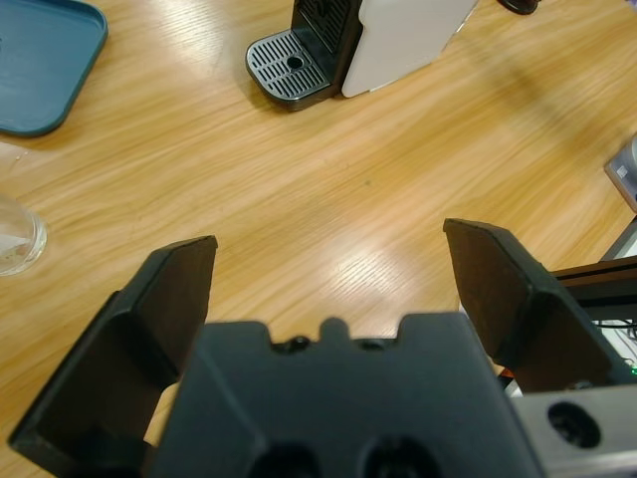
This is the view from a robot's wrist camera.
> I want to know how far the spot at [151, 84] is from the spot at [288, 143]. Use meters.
0.158 metres or so.
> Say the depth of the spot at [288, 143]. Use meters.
It's roughly 0.345 metres from the lens.
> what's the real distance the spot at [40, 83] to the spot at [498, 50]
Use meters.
Approximately 0.621 metres.
